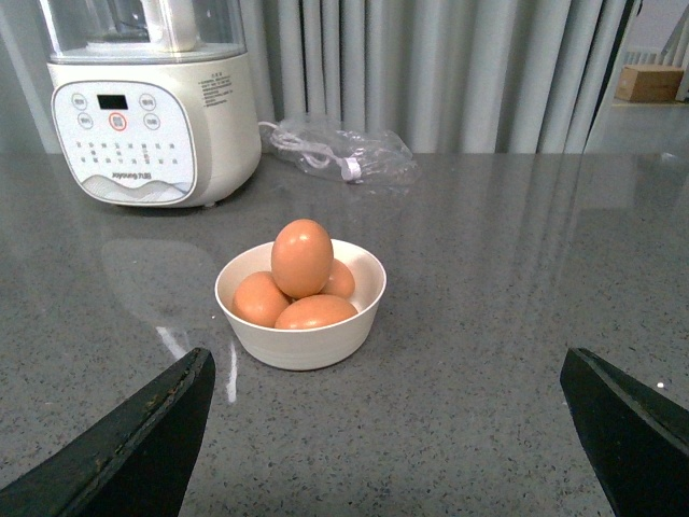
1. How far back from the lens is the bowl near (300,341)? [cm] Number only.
25.8
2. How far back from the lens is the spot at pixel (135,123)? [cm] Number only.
43.3
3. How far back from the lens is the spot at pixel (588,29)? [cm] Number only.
61.7
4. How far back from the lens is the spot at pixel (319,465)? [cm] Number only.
22.8
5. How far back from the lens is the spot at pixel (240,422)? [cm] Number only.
25.2
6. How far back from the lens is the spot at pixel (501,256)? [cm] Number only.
41.6
